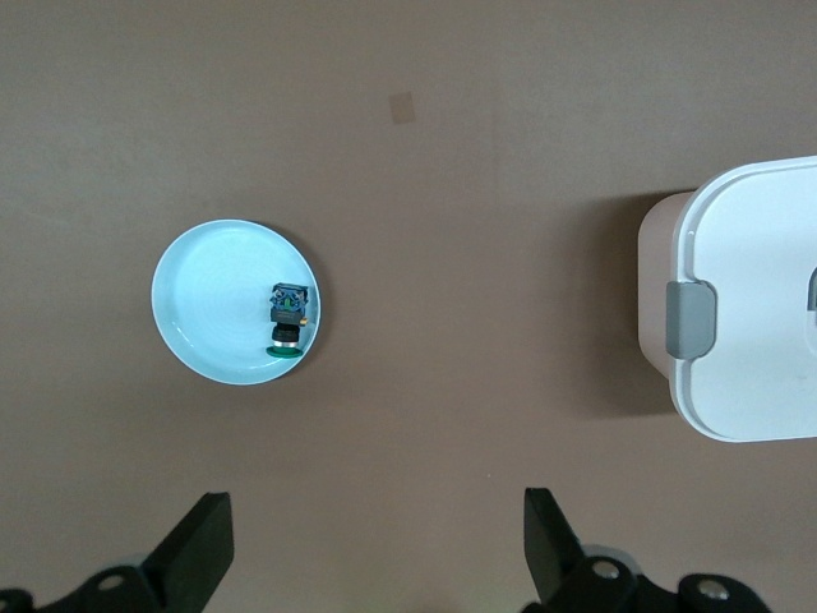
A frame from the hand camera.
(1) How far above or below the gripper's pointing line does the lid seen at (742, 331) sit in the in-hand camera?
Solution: 26 mm up.
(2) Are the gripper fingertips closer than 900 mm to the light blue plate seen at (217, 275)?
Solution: Yes.
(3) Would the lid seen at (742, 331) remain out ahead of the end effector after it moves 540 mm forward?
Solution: No.
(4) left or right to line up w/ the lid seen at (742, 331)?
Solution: Right.
